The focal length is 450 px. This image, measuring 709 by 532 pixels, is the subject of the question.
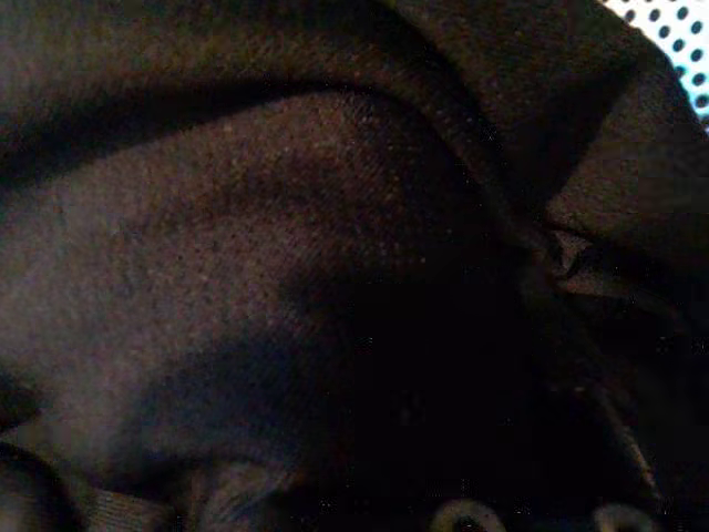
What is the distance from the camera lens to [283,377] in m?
0.06
